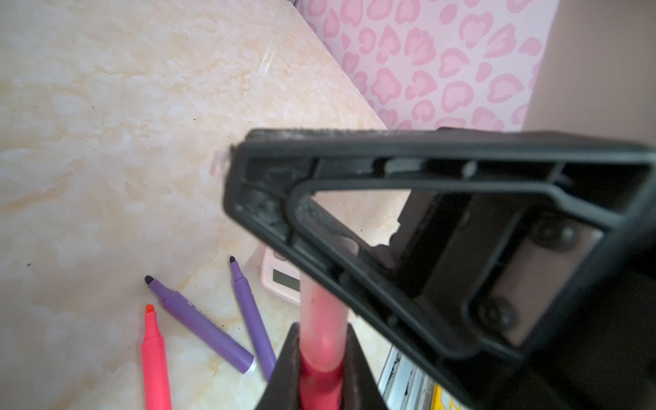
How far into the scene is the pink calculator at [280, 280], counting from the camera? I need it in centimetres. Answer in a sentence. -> The pink calculator at [280, 280] appears at a camera distance of 23.5 cm.
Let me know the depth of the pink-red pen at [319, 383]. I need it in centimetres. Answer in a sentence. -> The pink-red pen at [319, 383] is at a depth of 7.0 cm.
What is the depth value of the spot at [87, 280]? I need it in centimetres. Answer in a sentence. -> Relative to the camera, the spot at [87, 280] sits at a depth of 18.5 cm.
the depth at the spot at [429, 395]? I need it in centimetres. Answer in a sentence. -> The distance from the camera to the spot at [429, 395] comes out to 31.2 cm.
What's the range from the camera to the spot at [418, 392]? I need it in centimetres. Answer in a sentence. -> Seen from the camera, the spot at [418, 392] lies at a depth of 30.5 cm.
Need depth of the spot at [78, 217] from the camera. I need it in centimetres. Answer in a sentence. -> The spot at [78, 217] has a depth from the camera of 19.9 cm.
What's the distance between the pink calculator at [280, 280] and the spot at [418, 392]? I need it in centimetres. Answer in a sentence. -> The distance from the pink calculator at [280, 280] to the spot at [418, 392] is 24.6 cm.
